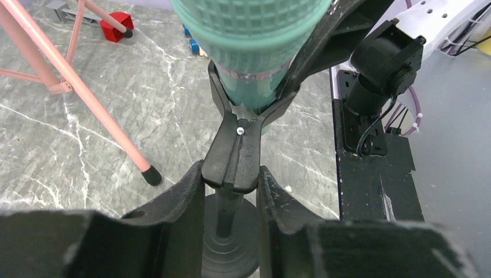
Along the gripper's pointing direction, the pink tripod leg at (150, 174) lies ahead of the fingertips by 9.3 cm.
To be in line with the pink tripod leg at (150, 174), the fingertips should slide 12.0 cm to the left.
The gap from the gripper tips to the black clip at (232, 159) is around 1.9 cm.
